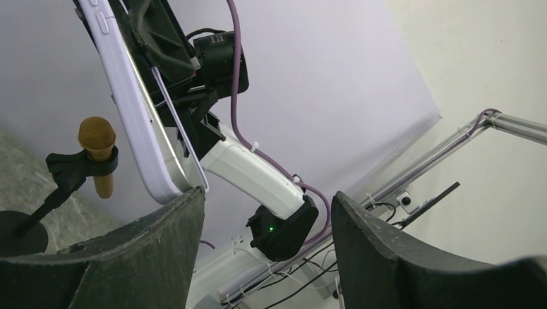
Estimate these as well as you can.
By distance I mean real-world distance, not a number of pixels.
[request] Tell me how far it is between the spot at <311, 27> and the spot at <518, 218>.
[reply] ~111.4 centimetres
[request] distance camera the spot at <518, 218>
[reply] ~115.5 centimetres
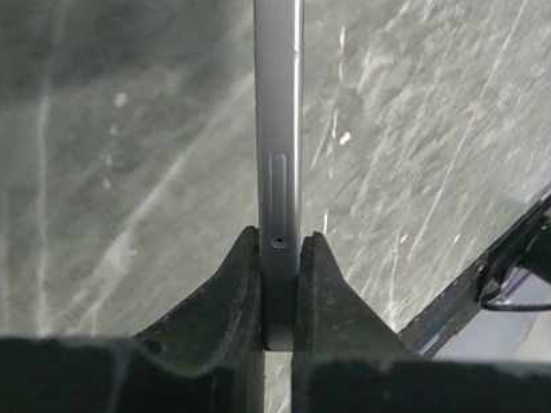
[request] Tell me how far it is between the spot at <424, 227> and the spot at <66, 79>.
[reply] ~30.7 centimetres
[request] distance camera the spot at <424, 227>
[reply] ~41.4 centimetres
